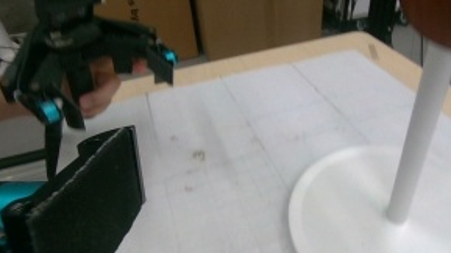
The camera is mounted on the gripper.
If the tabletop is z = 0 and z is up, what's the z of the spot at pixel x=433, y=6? 22.5 centimeters
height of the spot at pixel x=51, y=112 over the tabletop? 14.0 centimeters
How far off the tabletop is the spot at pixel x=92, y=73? 12.1 centimeters
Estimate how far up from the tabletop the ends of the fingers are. 21.1 centimeters
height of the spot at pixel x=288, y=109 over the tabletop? 0.0 centimeters
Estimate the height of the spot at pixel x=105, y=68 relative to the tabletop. 12.1 centimeters
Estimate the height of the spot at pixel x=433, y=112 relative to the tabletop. 14.1 centimeters
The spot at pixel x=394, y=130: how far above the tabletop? 0.0 centimeters
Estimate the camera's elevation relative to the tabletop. 28.4 centimeters
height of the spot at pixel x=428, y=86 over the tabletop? 16.1 centimeters
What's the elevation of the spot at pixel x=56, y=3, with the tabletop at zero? 20.2 centimeters
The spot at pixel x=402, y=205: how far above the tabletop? 3.7 centimeters
